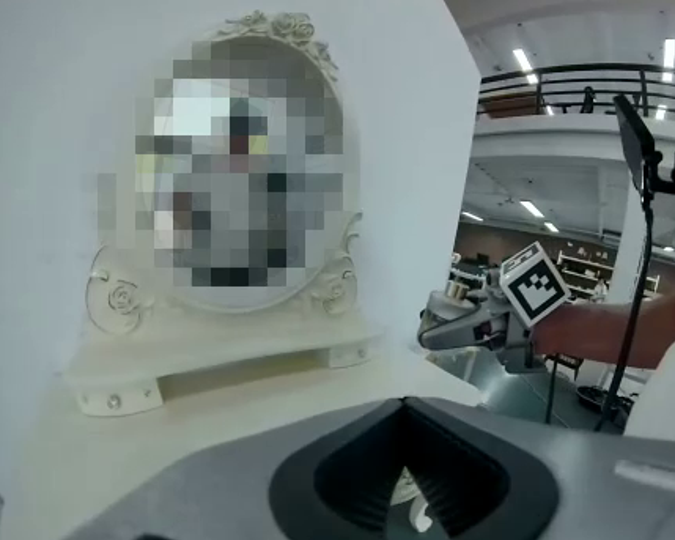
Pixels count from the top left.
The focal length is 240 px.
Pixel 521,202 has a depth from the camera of 413.9 centimetres.
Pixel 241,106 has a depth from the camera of 50.3 centimetres.
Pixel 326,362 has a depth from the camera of 64.2 centimetres.
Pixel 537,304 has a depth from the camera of 20.1 centimetres.
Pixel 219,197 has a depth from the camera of 53.2 centimetres.
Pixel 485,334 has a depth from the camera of 23.7 centimetres.
